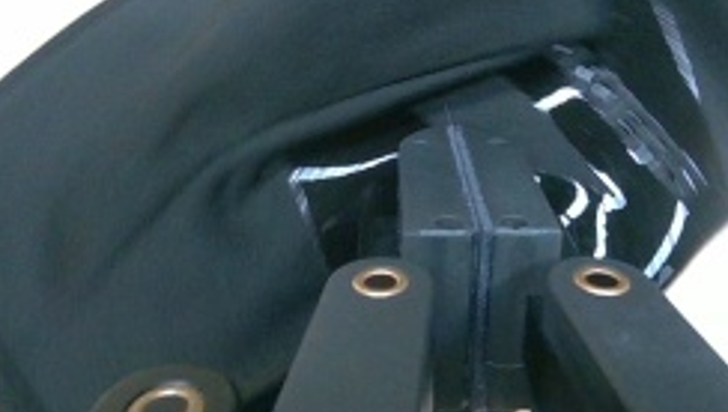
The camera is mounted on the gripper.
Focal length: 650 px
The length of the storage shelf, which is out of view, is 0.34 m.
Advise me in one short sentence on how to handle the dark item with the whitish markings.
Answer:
Grip it gently and lift slowly so that the soft material doesn't slip or snag.
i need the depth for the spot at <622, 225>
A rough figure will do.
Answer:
Approx. 12 centimetres.
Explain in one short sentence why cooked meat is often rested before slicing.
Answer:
Resting helps the meat hold on to more of its juices when it is cut.
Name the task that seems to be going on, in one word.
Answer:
Grasping
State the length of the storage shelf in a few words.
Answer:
0.34 m
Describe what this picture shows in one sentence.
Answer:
A dark robotic gripper with its jaws together is up against a dark, soft-looking item with shiny black areas and whitish markings, on a pale background.
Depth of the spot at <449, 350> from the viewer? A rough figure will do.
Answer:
Approx. 9 centimetres.
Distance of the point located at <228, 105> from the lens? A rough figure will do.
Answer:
Approx. 14 centimetres.
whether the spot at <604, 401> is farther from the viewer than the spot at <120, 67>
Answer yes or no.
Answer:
No.
